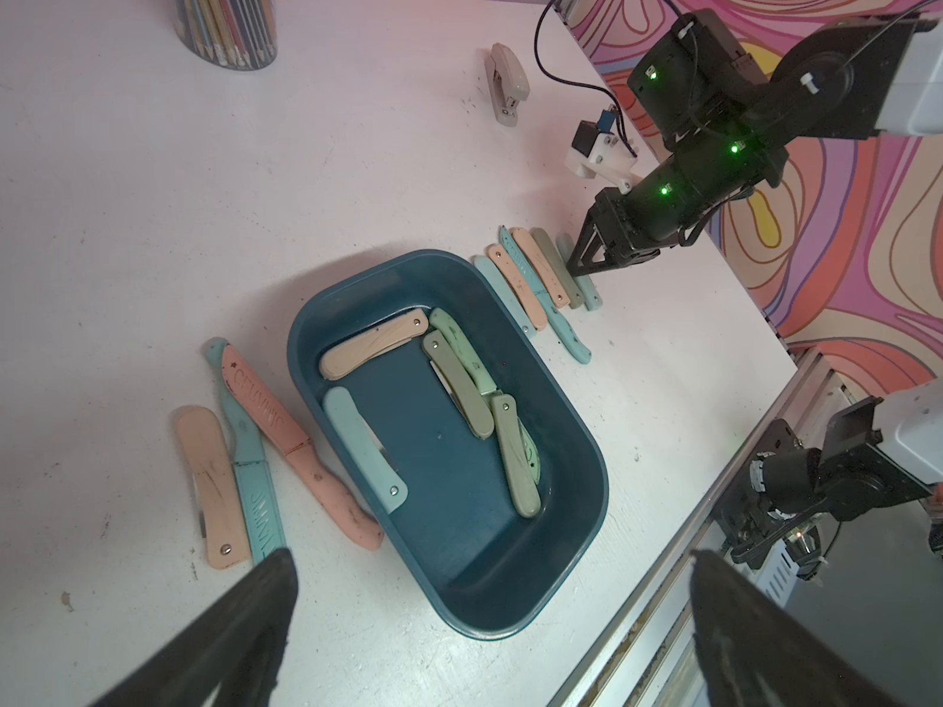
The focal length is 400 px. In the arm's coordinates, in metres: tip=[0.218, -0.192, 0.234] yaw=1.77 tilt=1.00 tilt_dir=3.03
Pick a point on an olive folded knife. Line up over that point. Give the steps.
Olive folded knife: pixel (514, 452)
Going straight down, the gripper lands at: (354, 562)
Gap right in the picture ~ 0.118 m
Gap up in the picture ~ 0.077 m
Picture right, in the arm's axes = (cos(yaw), sin(yaw)) = (cos(1.77), sin(1.77)) = (-0.198, 0.980)
Picture up, in the arm's axes = (-sin(yaw), cos(yaw)) = (-0.980, -0.198)
Move = gap right * picture right + gap up * picture up = 0.118 * (-0.198, 0.980) + 0.077 * (-0.980, -0.198) = (-0.099, 0.100) m
New position = tip + move = (0.218, -0.192) + (-0.099, 0.100) = (0.119, -0.092) m
Distance to move = sqrt((-0.099)**2 + 0.100**2) = 0.141 m
Already lined up (within 0.02 m)? 0.141 >= 0.02, so no
